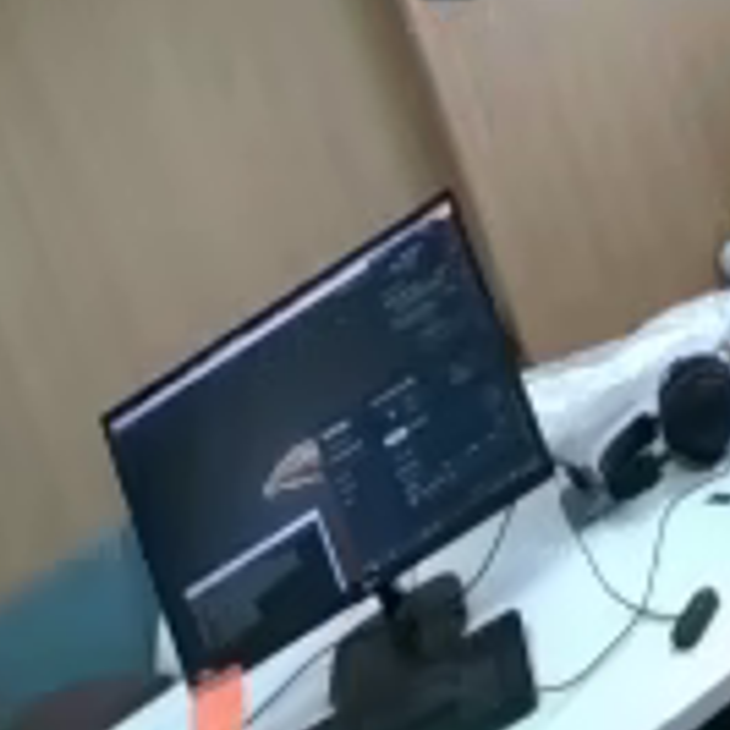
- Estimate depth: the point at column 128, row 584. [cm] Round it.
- Approximately 258 cm.
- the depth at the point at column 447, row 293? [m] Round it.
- I'd say 1.02 m.
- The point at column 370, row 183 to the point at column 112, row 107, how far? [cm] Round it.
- Roughly 92 cm.
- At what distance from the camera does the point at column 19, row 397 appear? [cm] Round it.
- 267 cm or so.
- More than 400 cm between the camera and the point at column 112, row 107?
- no
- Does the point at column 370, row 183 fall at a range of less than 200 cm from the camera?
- no
